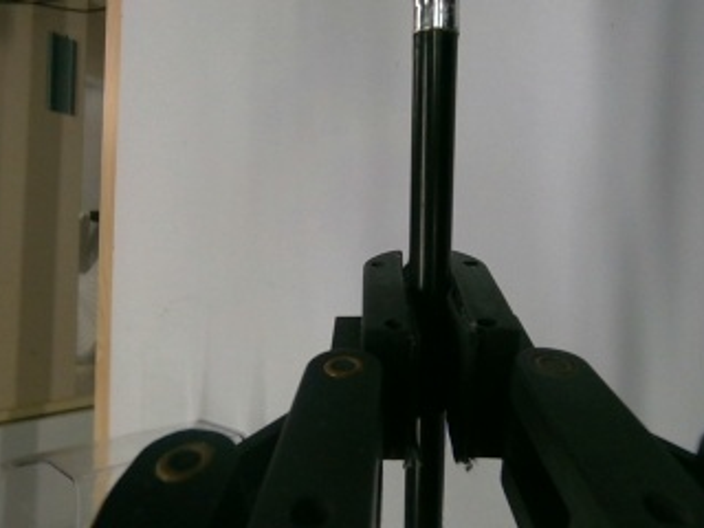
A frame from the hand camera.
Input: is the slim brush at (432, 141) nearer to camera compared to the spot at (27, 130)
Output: yes
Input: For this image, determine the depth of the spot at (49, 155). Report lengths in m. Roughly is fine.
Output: 1.32 meters
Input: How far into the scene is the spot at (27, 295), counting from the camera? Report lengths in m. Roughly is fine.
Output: 1.27 meters
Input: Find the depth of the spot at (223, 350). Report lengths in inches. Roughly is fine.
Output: 11 inches
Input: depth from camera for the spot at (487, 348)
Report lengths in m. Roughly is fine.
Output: 0.07 meters
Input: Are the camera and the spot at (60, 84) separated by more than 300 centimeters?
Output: no
